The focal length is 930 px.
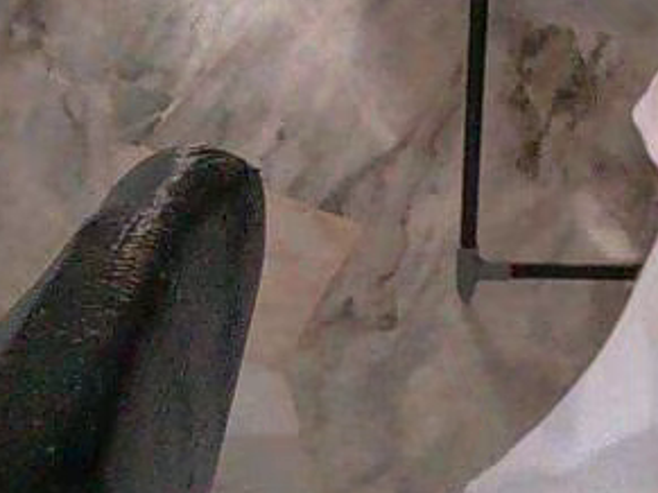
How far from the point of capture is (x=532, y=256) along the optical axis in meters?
0.956

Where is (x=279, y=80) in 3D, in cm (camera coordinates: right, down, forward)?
(-6.1, -20.7, 115.0)

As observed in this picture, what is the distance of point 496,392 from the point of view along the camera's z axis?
0.869 meters

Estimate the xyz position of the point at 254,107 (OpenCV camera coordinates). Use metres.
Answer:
(-0.089, -0.169, 1.126)

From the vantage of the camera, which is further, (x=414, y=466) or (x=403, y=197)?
(x=403, y=197)

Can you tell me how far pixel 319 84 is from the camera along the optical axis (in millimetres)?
1141

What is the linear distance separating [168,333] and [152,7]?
124.2 cm

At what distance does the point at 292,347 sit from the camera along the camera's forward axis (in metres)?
0.921

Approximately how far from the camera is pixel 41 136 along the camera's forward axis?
1.125 metres

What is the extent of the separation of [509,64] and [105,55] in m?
0.517

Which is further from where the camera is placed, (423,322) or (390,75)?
(390,75)

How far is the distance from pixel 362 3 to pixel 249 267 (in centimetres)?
117.4

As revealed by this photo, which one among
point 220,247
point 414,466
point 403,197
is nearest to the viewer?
point 220,247

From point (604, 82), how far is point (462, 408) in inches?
18.91

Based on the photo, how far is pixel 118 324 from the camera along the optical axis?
2.69 inches

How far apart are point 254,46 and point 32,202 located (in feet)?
1.090

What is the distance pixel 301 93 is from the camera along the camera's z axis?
3.715 ft

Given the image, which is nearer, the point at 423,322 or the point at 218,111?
the point at 423,322

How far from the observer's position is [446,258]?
37.83 inches

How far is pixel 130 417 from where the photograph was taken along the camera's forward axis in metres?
0.067

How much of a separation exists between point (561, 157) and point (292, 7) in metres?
0.433

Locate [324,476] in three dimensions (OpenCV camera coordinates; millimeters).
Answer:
(-1, 201, 846)

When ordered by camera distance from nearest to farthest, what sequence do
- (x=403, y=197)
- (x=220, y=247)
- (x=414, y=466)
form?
(x=220, y=247) → (x=414, y=466) → (x=403, y=197)
